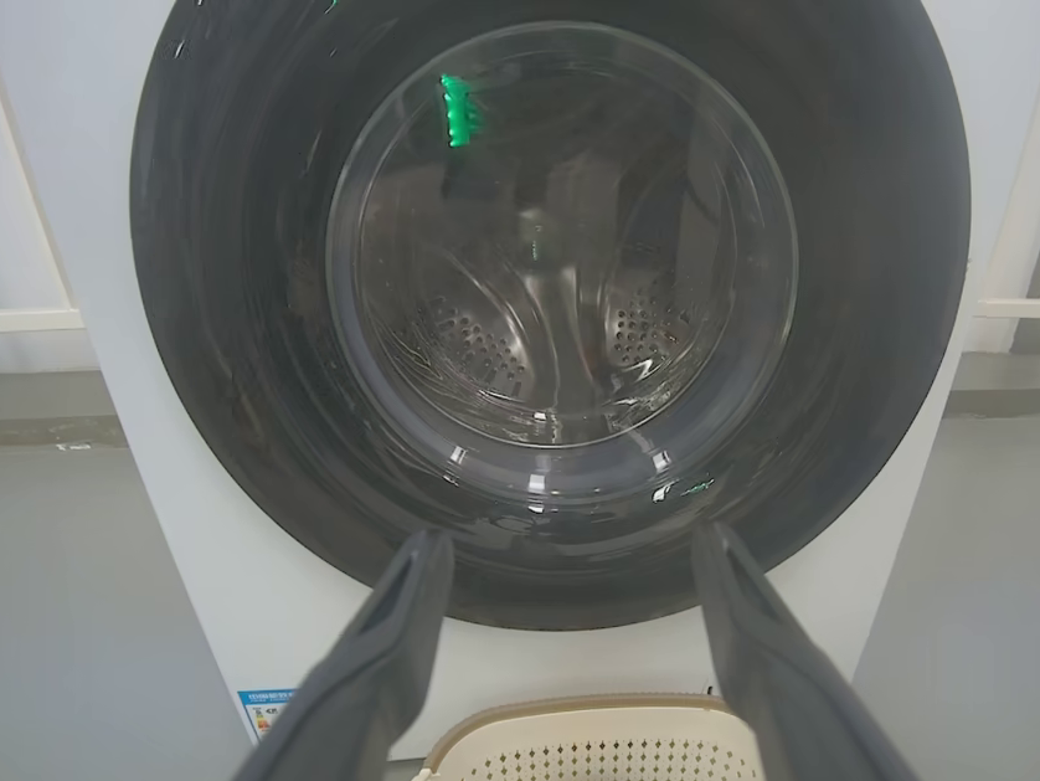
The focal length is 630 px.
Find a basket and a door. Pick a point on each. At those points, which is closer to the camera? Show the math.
Basket: at (591, 756), depth ≈ 52.1 cm
Door: at (864, 248), depth ≈ 36.0 cm
Comparison: 36.0 < 52.1
Answer: door
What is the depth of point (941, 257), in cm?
35.1
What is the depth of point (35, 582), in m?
0.786
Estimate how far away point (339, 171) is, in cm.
34.2
